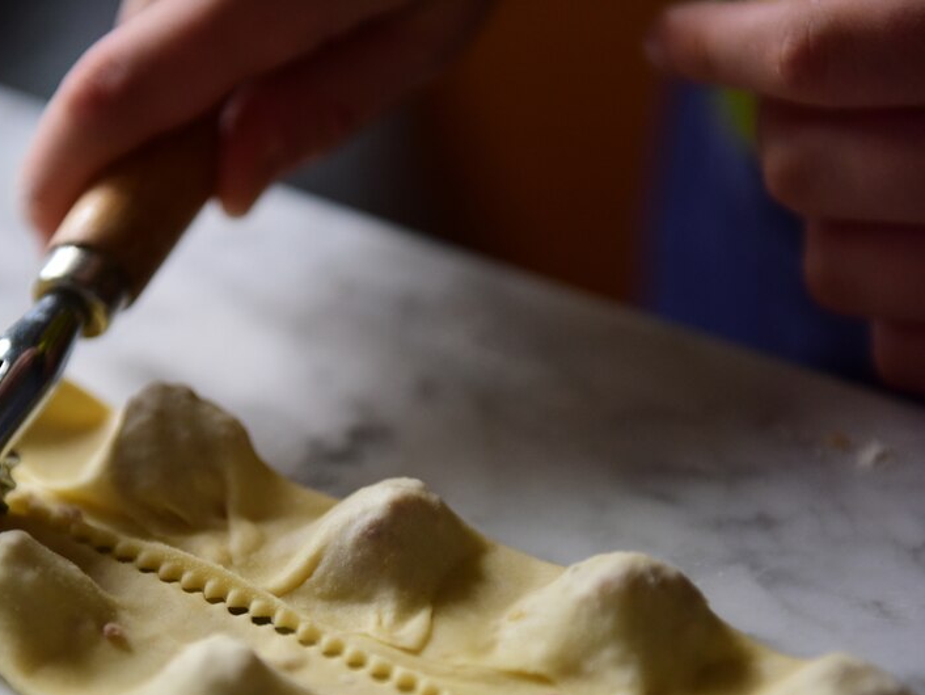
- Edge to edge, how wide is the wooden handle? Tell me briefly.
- I'd estimate 20 millimetres.
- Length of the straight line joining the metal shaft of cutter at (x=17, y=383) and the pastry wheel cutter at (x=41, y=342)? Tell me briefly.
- That's roughly 11 millimetres.
